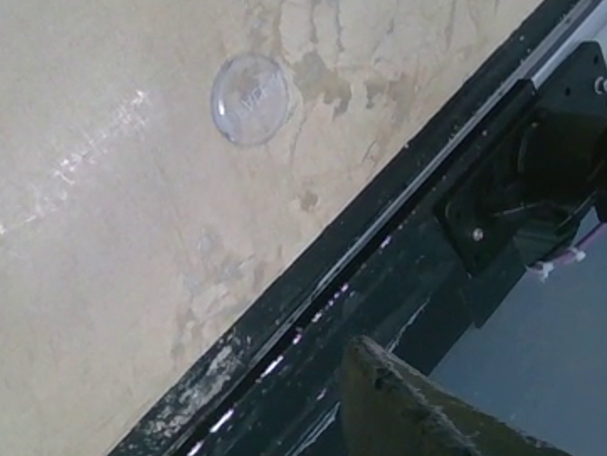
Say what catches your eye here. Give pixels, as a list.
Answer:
- clear disc (251, 98)

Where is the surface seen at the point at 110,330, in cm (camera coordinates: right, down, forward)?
(-10.3, 5.5, 37.4)

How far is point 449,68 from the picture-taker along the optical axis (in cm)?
50.5

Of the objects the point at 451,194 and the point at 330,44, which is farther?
the point at 451,194

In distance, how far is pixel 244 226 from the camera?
1.374 ft

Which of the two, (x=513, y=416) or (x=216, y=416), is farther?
(x=513, y=416)

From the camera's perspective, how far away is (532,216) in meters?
0.567

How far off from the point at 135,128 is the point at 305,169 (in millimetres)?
117

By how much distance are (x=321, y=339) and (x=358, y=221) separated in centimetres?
7.9

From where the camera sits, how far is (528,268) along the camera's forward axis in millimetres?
593

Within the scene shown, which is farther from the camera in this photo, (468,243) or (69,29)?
(468,243)

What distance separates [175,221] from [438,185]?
0.204 meters

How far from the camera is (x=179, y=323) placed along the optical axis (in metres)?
0.402

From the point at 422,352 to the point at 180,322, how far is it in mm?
200

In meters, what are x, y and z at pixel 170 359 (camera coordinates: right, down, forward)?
(-0.076, 0.074, 0.403)

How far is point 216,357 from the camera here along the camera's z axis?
1.390 feet

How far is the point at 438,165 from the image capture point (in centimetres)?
51.5

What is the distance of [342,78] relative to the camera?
44.5 centimetres
